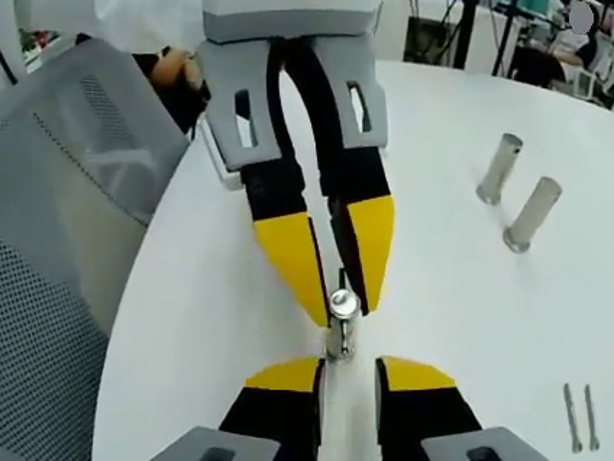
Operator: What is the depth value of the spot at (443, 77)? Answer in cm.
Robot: 44.0 centimetres
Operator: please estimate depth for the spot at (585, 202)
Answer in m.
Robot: 0.239 metres
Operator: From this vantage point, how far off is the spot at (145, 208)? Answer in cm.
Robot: 28.6 centimetres
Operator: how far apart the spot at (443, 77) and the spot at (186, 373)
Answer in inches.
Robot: 21.2 inches
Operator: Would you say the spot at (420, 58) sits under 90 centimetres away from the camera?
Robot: No
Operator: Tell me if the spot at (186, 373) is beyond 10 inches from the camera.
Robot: No
